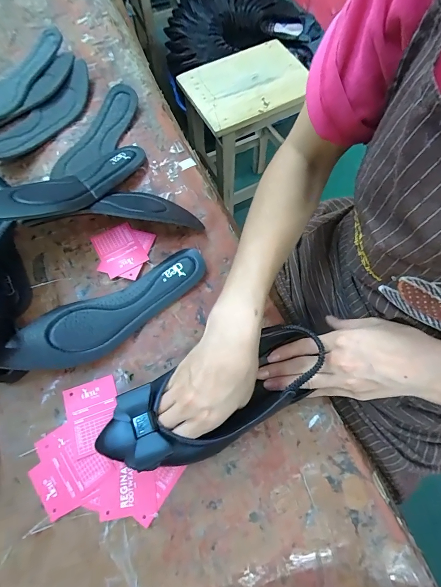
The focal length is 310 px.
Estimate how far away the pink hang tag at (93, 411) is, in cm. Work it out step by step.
Edge pixels: (76, 386), (95, 452)
True size: about 7.6 cm
Apparent size = sqrt((95 - 76)^2 + (452 - 386)^2) = 69 px
Depth = focal length * true size / apparent size = 310 * 7.6 / 69 = 34.1 cm
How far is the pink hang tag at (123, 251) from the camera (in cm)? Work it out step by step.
Edge pixels: (90, 239), (155, 239)
True size: about 8.7 cm
Apparent size = 155 - 90 = 65 px
Depth = focal length * true size / apparent size = 310 * 8.7 / 65 = 41.5 cm
